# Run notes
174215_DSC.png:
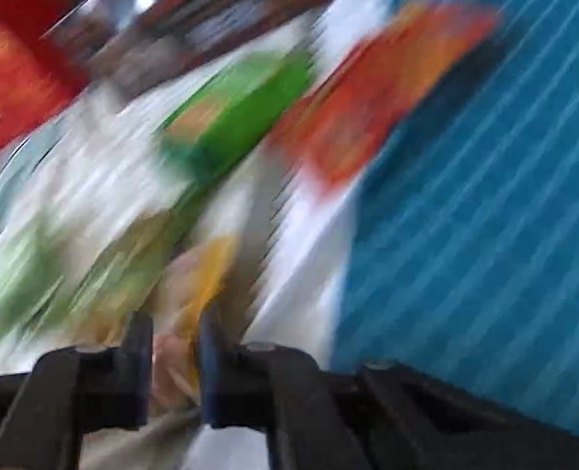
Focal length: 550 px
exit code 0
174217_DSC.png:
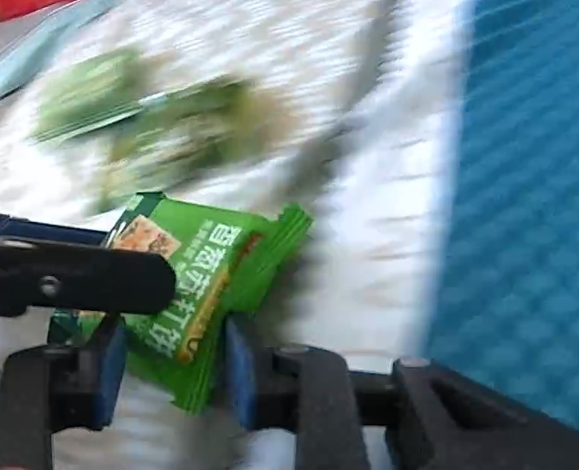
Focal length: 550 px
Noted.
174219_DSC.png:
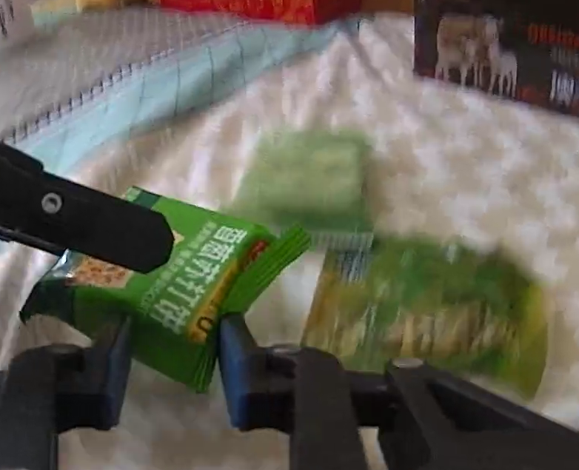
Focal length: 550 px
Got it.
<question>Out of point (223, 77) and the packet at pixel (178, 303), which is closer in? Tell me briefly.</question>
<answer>The packet at pixel (178, 303), it seems.</answer>
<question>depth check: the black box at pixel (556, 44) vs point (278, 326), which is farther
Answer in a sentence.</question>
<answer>The black box at pixel (556, 44) is the farther one.</answer>
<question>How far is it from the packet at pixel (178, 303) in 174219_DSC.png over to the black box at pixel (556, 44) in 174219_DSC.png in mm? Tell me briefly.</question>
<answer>291 millimeters or so.</answer>
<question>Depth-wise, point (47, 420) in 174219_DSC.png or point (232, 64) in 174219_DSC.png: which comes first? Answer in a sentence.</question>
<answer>Point (47, 420) in 174219_DSC.png is closer to the camera.</answer>
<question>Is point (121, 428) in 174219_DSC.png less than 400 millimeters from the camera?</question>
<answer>Yes.</answer>
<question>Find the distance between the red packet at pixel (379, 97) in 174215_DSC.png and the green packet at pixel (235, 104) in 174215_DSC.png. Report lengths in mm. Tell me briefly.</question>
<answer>74 millimeters or so.</answer>
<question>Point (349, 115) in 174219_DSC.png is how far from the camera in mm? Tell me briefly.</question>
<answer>Looks like 324 millimeters.</answer>
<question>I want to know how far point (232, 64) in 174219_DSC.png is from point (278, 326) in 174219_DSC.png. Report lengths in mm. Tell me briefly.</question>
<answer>Somewhere around 261 millimeters.</answer>
